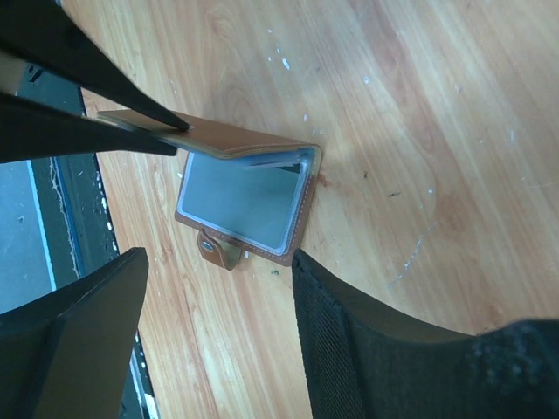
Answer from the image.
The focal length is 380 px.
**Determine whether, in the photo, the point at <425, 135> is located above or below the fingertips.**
The point at <425, 135> appears above the fingertips in the photo.

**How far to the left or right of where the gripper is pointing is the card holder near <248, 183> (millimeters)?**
17 mm right, more or less.

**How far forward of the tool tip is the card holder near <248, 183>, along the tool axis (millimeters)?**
Approximately 88 mm.

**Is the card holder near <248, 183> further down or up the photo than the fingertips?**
The card holder near <248, 183> is further up in the photo.

